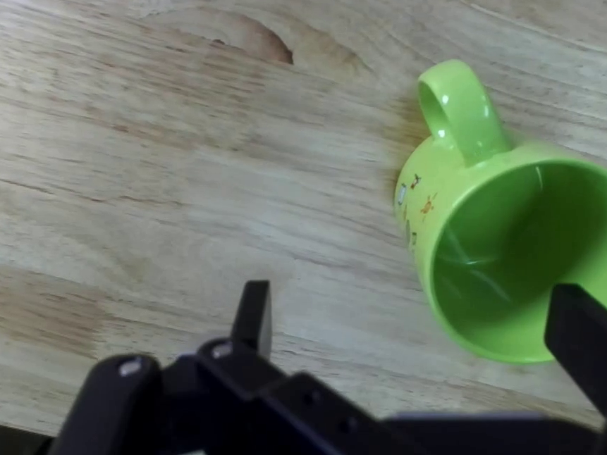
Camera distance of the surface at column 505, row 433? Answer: About 90 mm.
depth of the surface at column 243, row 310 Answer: About 136 mm.
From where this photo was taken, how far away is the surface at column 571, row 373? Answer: About 143 mm.
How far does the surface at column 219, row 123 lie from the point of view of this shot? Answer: About 274 mm.
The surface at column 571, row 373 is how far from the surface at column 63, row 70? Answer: About 262 mm.
